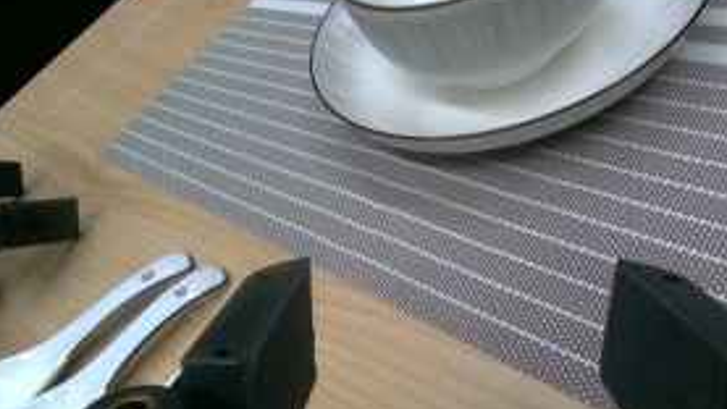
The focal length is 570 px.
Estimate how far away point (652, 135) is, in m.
0.22
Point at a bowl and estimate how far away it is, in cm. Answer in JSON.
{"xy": [468, 22], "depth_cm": 19.4}
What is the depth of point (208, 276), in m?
0.26
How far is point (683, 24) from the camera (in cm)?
20.4
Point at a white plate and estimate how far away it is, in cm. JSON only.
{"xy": [421, 116], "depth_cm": 26.3}
